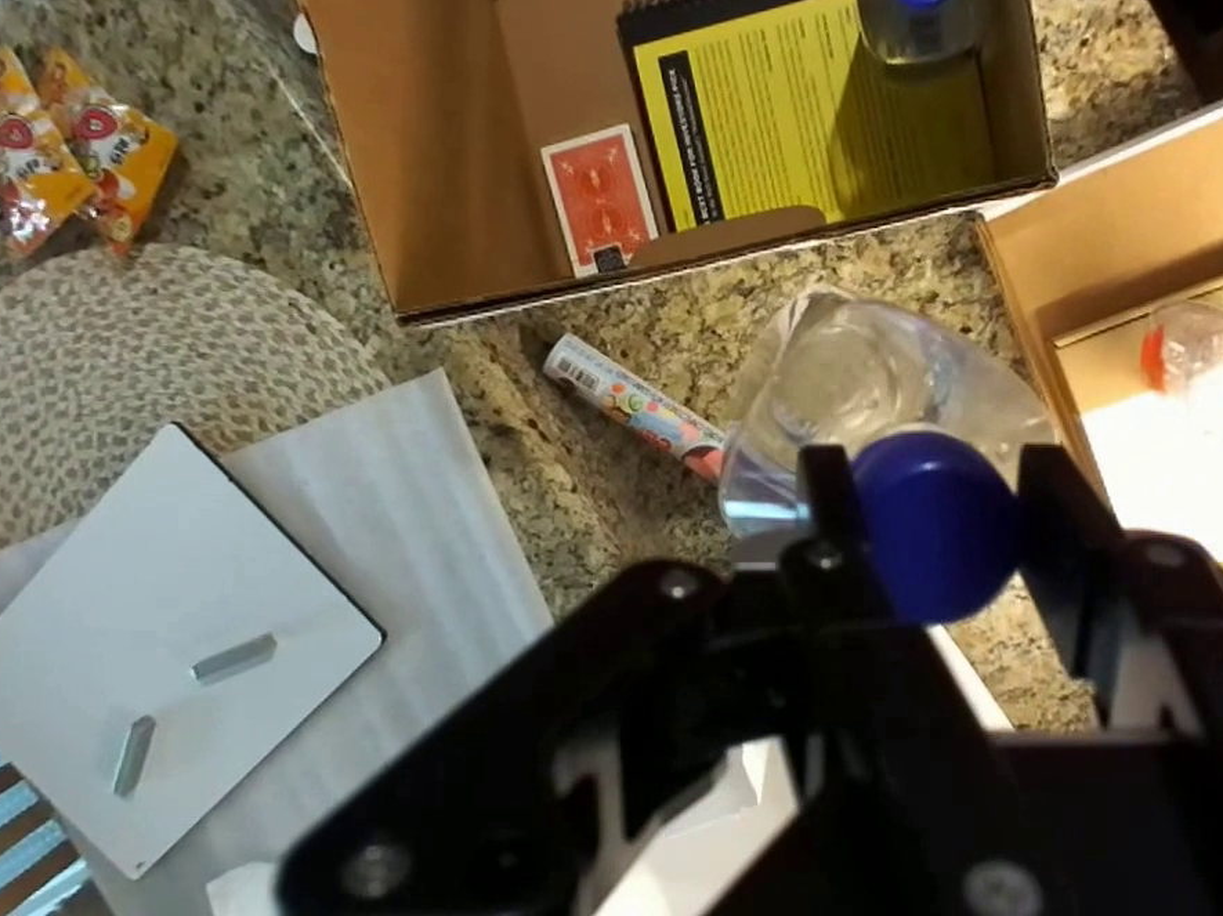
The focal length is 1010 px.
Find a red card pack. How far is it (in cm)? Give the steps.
Pixel: (603, 198)
Endpoints: (558, 213), (641, 190)
Size in the image = sqrt((641 - 558)**2 + (213 - 190)**2) = 86 px
True size ~ 6.1 cm
Distance from the camera = focal length * true size / size in the image = 1010 * 6.1 / 86 = 71.6 cm
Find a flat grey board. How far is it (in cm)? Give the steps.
Pixel: (166, 652)
Endpoints: (53, 553), (259, 761)
Size in the image = sqrt((259 - 53)**2 + (761 - 553)**2) = 293 px
True size ~ 20.1 cm
Distance from the camera = focal length * true size / size in the image = 1010 * 20.1 / 293 = 69.3 cm
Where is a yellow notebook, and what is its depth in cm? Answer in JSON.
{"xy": [767, 101], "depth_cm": 64.4}
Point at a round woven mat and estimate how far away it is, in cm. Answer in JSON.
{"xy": [145, 376], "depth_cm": 66.3}
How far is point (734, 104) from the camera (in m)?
0.647
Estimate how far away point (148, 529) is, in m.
0.679
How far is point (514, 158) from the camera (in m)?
0.681
